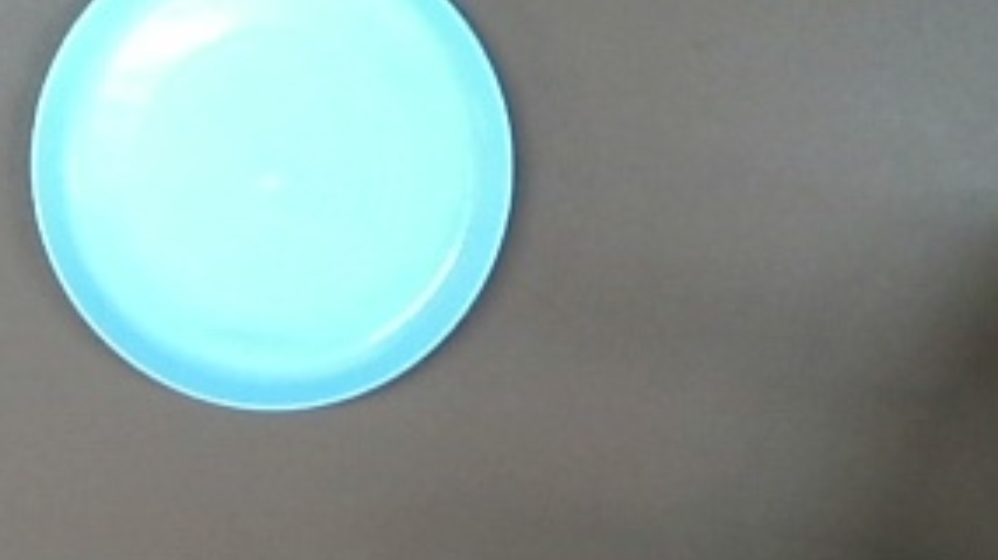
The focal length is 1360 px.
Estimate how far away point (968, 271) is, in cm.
54.4
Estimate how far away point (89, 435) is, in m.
0.566
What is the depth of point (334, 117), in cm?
52.5
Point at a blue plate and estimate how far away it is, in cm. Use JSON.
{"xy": [271, 117], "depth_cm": 52.6}
